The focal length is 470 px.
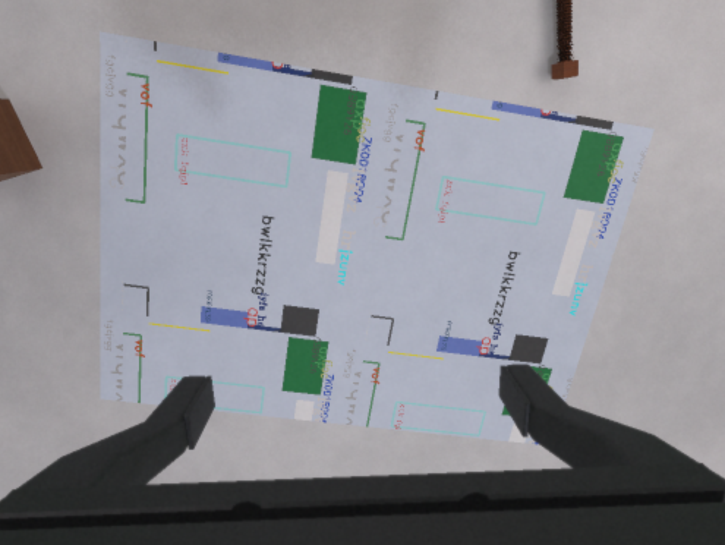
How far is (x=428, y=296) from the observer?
0.935ft

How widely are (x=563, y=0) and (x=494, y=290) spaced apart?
6.14 inches

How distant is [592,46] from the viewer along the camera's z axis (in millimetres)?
249

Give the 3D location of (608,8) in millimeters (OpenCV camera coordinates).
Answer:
(127, -136, 244)

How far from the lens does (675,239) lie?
0.932 feet

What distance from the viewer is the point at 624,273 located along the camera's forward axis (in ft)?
0.947

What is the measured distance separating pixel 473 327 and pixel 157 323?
0.192 metres

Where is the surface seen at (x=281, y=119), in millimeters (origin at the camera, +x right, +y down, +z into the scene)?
(-43, -81, 249)

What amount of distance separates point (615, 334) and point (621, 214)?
0.255ft

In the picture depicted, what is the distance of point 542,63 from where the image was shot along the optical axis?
25.0cm

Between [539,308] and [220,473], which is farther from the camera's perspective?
[220,473]

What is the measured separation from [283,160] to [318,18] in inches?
2.86

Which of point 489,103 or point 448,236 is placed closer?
point 489,103

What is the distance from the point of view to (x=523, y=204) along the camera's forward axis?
272 mm

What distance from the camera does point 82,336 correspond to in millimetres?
279

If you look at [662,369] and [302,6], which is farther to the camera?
[662,369]

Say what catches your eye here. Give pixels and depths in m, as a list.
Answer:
- bolt (564,38): 0.238 m

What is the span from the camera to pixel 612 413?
0.319 meters
